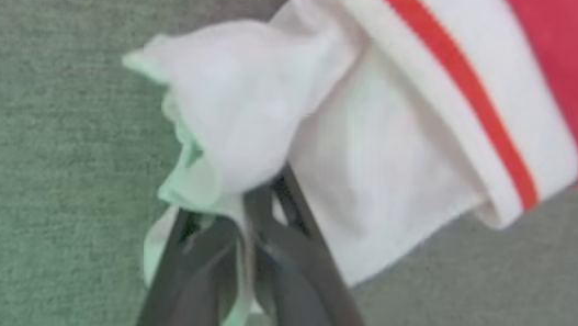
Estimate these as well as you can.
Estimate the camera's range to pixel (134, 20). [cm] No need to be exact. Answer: It's roughly 10 centimetres from the lens.
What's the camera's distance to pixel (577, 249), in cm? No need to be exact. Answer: Maybe 16 centimetres.
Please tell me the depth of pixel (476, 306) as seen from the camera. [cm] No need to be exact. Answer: About 16 centimetres from the camera.
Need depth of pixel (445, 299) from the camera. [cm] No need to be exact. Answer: Roughly 15 centimetres from the viewpoint.
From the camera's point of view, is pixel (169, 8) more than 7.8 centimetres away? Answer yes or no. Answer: yes
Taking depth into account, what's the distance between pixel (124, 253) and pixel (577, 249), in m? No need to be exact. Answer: Around 0.12 metres.
